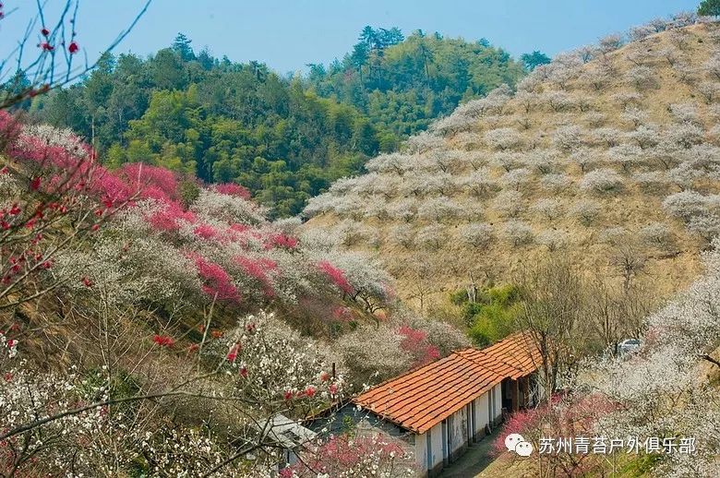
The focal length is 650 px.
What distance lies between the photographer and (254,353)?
1516 cm

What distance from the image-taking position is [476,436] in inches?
938

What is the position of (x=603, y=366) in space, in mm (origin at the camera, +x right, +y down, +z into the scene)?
(6678, 3510, 17781)

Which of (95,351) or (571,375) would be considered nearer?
(95,351)

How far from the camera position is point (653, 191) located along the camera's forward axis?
51.7m

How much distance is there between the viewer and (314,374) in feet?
45.9

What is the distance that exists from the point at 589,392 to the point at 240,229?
18.3m

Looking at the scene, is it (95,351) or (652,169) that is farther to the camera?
(652,169)

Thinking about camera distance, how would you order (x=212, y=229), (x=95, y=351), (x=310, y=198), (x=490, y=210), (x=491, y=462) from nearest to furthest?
(x=95, y=351) → (x=491, y=462) → (x=212, y=229) → (x=490, y=210) → (x=310, y=198)

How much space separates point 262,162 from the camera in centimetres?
7275

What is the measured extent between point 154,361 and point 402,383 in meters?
9.08

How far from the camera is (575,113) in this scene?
224 ft

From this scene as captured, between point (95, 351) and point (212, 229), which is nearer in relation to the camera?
point (95, 351)

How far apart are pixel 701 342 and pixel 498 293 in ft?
76.4

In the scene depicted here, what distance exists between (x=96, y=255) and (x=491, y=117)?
62603mm

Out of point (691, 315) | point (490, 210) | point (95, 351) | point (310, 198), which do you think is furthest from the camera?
point (310, 198)

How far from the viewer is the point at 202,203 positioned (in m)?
33.5

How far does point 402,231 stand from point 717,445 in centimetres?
4375

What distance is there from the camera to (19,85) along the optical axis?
4105mm

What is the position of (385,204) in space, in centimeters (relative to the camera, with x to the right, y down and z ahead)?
(234, -320, 5978)

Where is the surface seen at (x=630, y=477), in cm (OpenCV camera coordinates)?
(620, 548, 1487)

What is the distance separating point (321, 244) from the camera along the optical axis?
133 feet

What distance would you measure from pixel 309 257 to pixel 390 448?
16366mm
